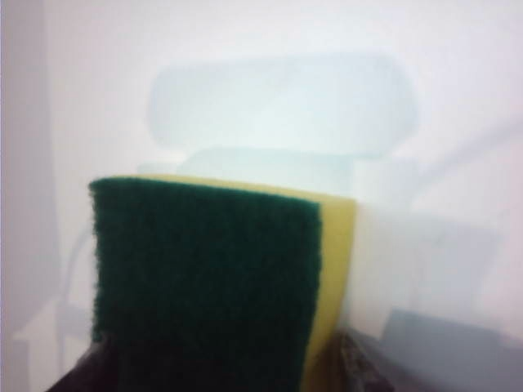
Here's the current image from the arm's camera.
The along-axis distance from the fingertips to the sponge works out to 0.3 inches.
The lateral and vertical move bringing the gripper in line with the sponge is 0.1 inches to the left and 0.6 inches up.
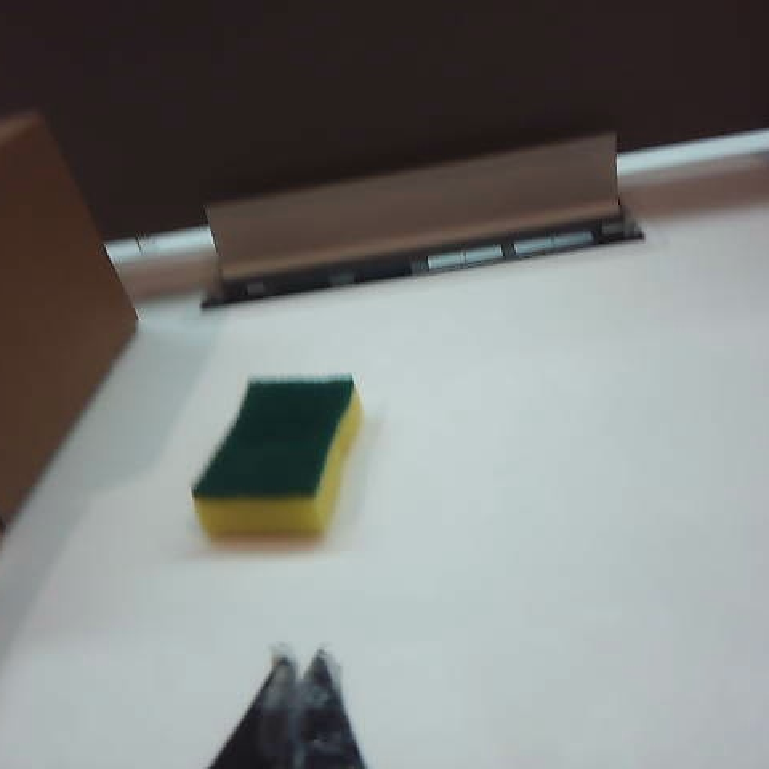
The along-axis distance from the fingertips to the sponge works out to 9.2 inches.
